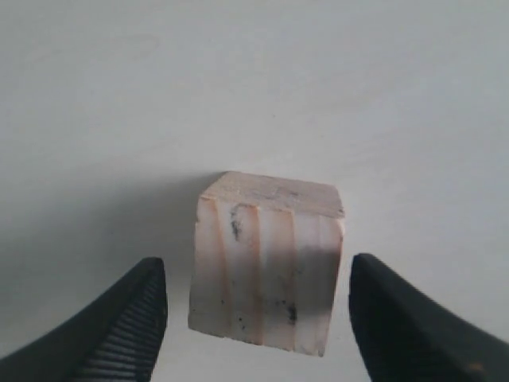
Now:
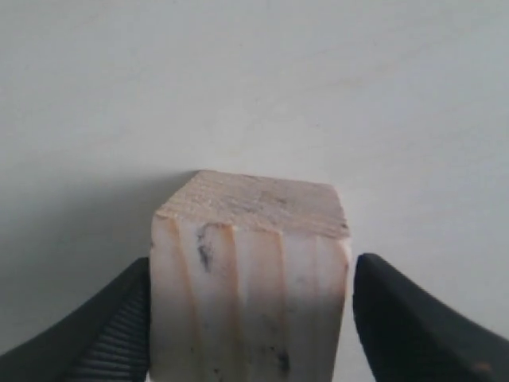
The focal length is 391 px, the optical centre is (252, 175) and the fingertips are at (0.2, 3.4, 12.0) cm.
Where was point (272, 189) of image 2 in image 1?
[286, 185]
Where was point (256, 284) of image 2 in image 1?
[273, 251]
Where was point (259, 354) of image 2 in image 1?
[274, 306]
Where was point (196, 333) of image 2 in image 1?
[226, 288]
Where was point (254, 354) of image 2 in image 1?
[269, 306]
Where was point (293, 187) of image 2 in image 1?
[303, 185]
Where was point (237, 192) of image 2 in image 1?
[258, 186]
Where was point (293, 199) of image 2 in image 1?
[302, 193]
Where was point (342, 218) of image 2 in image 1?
[340, 206]
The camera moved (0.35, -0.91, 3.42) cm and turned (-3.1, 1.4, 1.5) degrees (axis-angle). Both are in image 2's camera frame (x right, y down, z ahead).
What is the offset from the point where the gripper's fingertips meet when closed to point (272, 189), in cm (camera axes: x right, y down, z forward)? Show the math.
Match in image 1: (286, 185)
Lens distortion: small
Without the rotation = (286, 185) rotated by (3.1, -1.4, -1.5) degrees = (276, 163)
Disparity in y = 163 − 189 = -26 px
Pixels from centre = 163 − 175 = -12 px
Depth = (focal length × move down − pixels from centre × move ahead) / disparity = (391 × (-0.91) − (-12) × 3.42) / (-26) = (-355.81 − (-41.04)) / (-26) = -314.77 / (-26) = 12.1 cm
Right of the camera = (x − centre x) × depth / focal length = (272 − 252) × 12.1 / 391 = 0.6 cm
Down from the camera = (y − centre y) × depth / focal length = (189 − 175) × 12.1 / 391 = 0.4 cm
Offset = (right, down, depth) − fingertips = (0.6, 0.4, 12.1) − (0.2, 3.4, 12.0) = (0.4, -3.0, 0.1) cm
Would the fingertips close on that exact spot? no
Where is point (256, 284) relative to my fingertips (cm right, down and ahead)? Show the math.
Match in image 1: (273, 251)
Lens distortion: small
Without the rotation = (273, 251) rotated by (3.1, -1.4, -1.5) degrees = (265, 229)
Disparity in y = 229 − 284 = -55 px
Pixels from centre = 229 − 175 = 54 px
Depth = (focal length × move down − pixels from centre × move ahead) / disparity = (391 × (-0.91) − 54 × 3.42) / (-55) = (-355.81 − 184.68) / (-55) = -540.49 / (-55) = 9.8 cm
Right of the camera = (x − centre x) × depth / focal length = (256 − 252) × 9.8 / 391 = 0.1 cm
Down from the camera = (y − centre y) × depth / focal length = (284 − 175) × 9.8 / 391 = 2.7 cm
Offset = (right, down, depth) − fingertips = (0.1, 2.7, 9.8) − (0.2, 3.4, 12.0) = (-0.1, -0.7, -2.2) cm
Would the fingertips close on that exact spot? maybe
